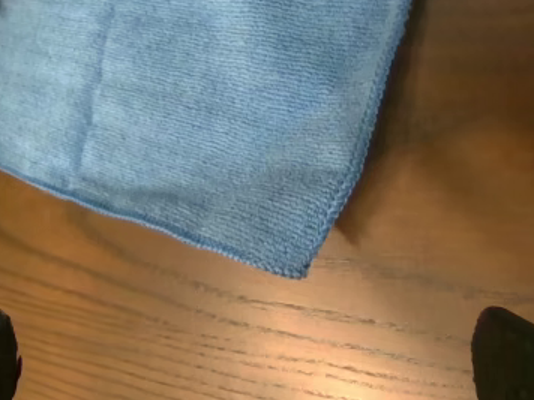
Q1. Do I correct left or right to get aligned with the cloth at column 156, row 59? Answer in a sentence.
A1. For the cloth at column 156, row 59, it's left.

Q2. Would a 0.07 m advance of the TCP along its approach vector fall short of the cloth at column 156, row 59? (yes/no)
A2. yes

